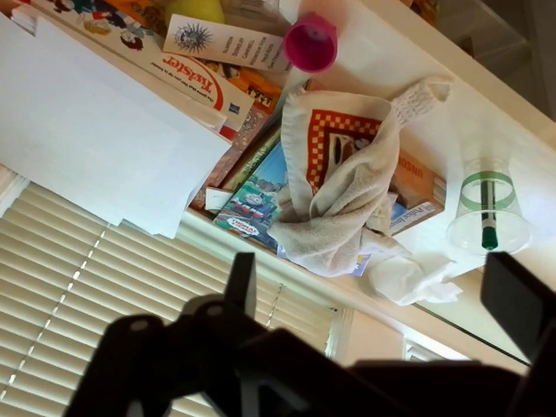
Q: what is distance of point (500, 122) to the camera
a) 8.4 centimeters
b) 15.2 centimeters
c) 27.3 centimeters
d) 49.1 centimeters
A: d
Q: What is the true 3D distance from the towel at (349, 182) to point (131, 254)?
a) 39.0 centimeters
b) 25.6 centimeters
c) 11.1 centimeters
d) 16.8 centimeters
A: a
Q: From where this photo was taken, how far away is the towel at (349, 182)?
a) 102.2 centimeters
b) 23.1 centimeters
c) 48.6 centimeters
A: c
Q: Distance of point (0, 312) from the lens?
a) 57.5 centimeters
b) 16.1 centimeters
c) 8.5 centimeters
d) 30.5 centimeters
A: a
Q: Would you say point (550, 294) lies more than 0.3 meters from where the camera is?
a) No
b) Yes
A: a
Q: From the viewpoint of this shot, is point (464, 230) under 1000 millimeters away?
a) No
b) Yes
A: b
